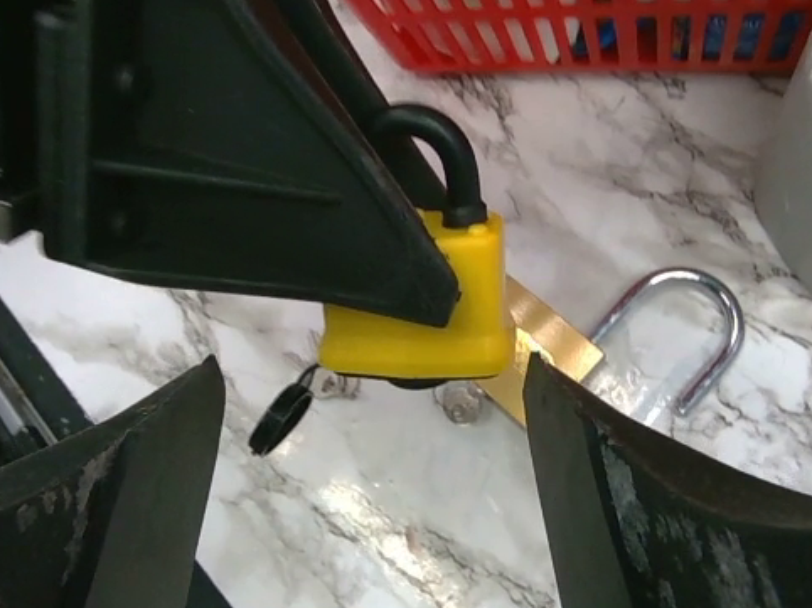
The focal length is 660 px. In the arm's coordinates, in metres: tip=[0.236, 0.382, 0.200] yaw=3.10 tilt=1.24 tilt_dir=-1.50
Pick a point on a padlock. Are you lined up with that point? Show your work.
Padlock: at (363, 344)
Where the gripper would land if lowered vertically: (388, 391)
Offset right in the picture: about -0.004 m
Offset up in the picture: about 0.011 m
Picture right, in the arm's axes = (cos(yaw), sin(yaw)) = (cos(3.10), sin(3.10)) = (-0.999, 0.042)
Picture up, in the arm's axes = (-sin(yaw), cos(yaw)) = (-0.042, -0.999)
Move = offset right * picture right + offset up * picture up = -0.004 * (-0.999, 0.042) + 0.011 * (-0.042, -0.999) = (0.004, -0.011) m
Target = tip + move = (0.236, 0.382) + (0.004, -0.011) = (0.240, 0.371) m
Distance to move = sqrt(0.004^2 + (-0.011)^2) = 0.012 m
Lined up (within 0.02 m)? 0.012 < 0.02, so yes
